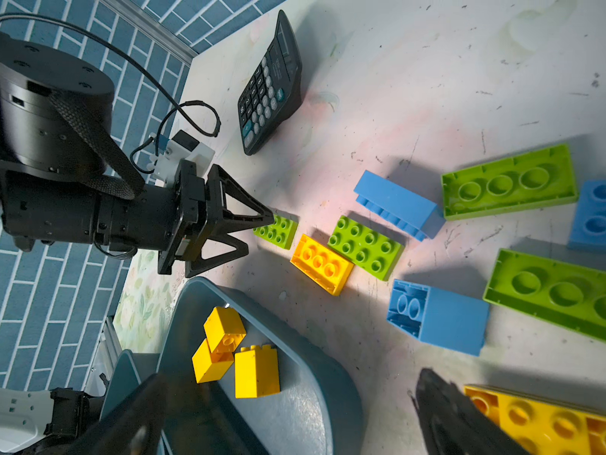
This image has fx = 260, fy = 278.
### Suppose a bug flipped the camera feed horizontally. Would the yellow brick located at [256, 362] then show up to the right or left of the lime green brick located at [529, 181]?
right

### Tearing strips off a print of this image starting at its top, which of the lime green brick located at [529, 181] or the yellow brick located at [256, 362] is torn away first?
the lime green brick

### Seen from the camera, does reaching the yellow brick located at [256, 362] from its left put the hand between the lime green brick located at [529, 181] and the yellow brick located at [256, 362]?
no

